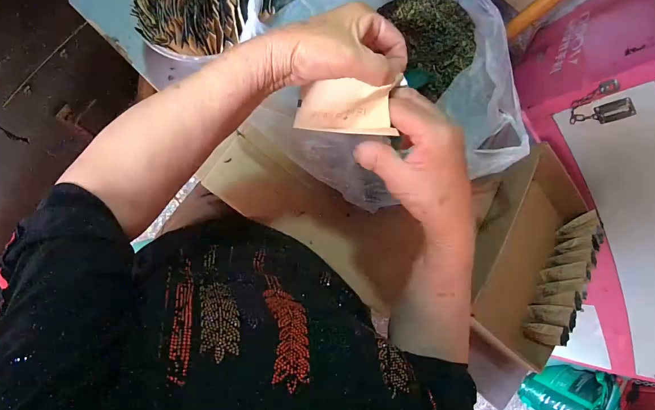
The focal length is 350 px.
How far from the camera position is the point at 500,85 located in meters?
0.38

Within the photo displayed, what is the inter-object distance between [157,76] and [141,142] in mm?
242

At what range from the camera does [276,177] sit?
1.409 feet

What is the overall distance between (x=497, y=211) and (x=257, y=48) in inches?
19.31

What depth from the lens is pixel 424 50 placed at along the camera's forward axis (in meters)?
0.44

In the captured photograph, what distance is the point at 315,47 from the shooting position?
22.1cm

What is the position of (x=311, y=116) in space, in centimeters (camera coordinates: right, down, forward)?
(-1.4, -8.1, 31.1)

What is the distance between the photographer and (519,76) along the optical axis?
0.74 meters

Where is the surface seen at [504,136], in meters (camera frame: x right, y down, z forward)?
(0.257, -0.094, 0.446)

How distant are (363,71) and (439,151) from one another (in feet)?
0.25

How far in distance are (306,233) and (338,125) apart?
188 mm

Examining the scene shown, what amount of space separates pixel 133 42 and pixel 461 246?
450mm

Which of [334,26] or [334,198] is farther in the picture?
[334,198]

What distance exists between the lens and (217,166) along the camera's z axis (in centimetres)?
40.5

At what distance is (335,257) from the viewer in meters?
0.45

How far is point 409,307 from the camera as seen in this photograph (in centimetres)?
32.3

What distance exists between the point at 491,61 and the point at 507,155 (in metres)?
0.12

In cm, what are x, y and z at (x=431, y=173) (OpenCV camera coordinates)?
(7.5, -2.2, 24.3)

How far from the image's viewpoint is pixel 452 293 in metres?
0.30
